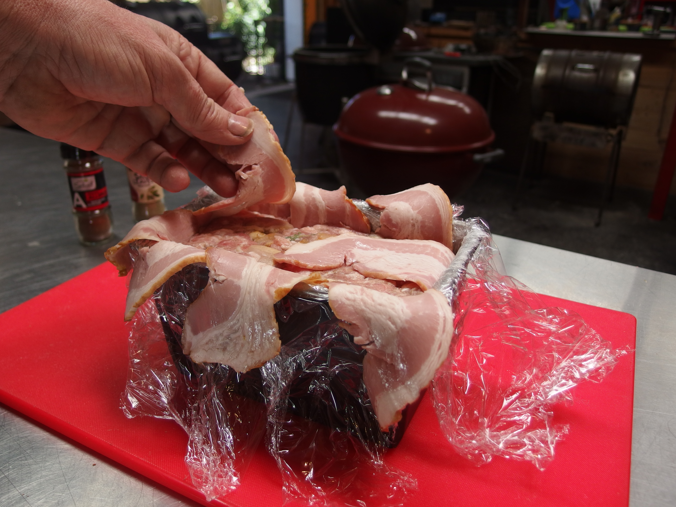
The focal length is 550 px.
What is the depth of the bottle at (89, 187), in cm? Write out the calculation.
Endpoints: (77, 147), (97, 243)
Actual size ≈ 10.9 cm
Apparent size = √((97 - 77)² + (243 - 147)²) = 98 px
Depth = focal length · actual size / apparent size = 550 · 10.9 / 98 = 61.2 cm
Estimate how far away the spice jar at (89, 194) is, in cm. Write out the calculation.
Endpoints: (76, 147), (97, 243)
Actual size ≈ 10.9 cm
Apparent size = √((97 - 76)² + (243 - 147)²) = 98 px
Depth = focal length · actual size / apparent size = 550 · 10.9 / 98 = 61.2 cm
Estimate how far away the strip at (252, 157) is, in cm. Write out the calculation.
Endpoints: (246, 108), (246, 208)
Actual size ≈ 6.8 cm
Apparent size = 208 - 108 = 100 px
Depth = focal length · actual size / apparent size = 550 · 6.8 / 100 = 37.4 cm
